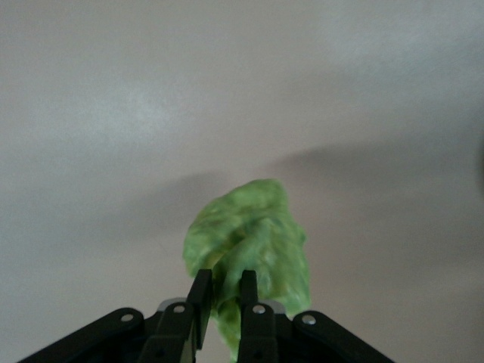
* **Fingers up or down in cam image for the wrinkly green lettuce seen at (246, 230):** up
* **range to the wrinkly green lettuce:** 0.18 m
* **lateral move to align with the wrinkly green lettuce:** right 0.01 m
